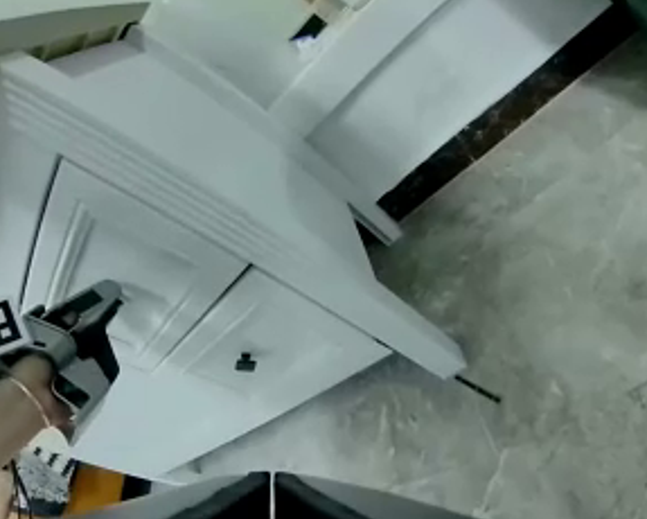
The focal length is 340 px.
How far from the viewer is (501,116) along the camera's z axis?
716 millimetres

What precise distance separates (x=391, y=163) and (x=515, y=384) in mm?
525

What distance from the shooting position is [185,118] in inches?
16.96

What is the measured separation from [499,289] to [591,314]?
0.165 metres

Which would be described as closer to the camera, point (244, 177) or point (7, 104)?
point (7, 104)

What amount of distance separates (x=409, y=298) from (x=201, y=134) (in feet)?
1.710

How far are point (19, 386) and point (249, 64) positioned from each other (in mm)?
701

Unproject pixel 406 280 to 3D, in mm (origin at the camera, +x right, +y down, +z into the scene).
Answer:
(187, 46, 757)

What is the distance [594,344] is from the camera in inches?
16.95

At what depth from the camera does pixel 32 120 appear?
22.1 centimetres

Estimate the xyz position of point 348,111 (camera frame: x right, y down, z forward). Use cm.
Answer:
(5.5, -30.9, 70.0)

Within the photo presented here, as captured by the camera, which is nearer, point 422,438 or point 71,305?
point 71,305

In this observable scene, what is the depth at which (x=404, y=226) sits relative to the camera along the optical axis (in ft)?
2.794

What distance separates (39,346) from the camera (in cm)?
23.5

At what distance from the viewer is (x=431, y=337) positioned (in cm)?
50.3

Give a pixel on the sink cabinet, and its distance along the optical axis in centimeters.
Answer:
[154,233], 31.7 centimeters

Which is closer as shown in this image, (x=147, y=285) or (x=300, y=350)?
(x=147, y=285)

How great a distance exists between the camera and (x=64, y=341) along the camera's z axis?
25.4 centimetres
